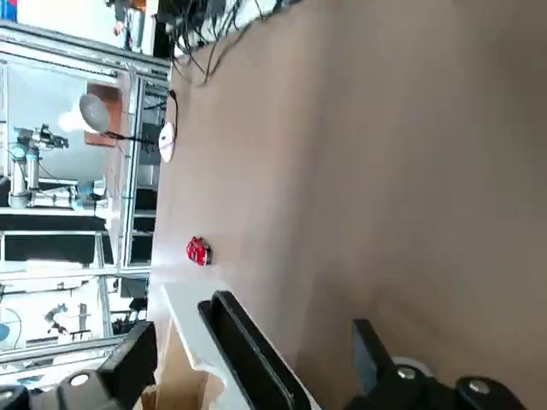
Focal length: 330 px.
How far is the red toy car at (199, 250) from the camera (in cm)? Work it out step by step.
True size ≈ 6.9 cm
Edges: (199, 237), (199, 264)
Size in pixels = 264 - 237 = 27 px
Depth = focal length · true size / size in pixels = 330 · 6.9 / 27 = 84.3 cm
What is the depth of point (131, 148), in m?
1.976
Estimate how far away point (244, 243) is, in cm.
63.0
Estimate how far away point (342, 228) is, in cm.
39.7
